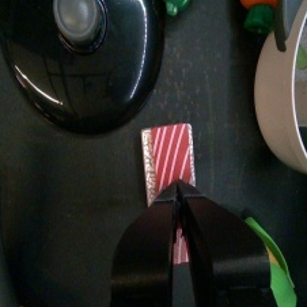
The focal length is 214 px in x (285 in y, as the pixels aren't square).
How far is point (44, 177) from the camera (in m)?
0.152
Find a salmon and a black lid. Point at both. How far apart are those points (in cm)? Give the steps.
Salmon: at (171, 162), depth ~ 14.8 cm
Black lid: at (80, 59), depth ~ 13.7 cm
Difference across the image ~ 7.7 cm
Depth difference = 14.8 - 13.7 = 1.1 cm
Distance = sqrt(difference across the image**2 + depth difference**2) = sqrt(7.7**2 + 1.1**2) = 7.8 cm
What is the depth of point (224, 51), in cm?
16.3
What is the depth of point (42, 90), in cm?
13.8
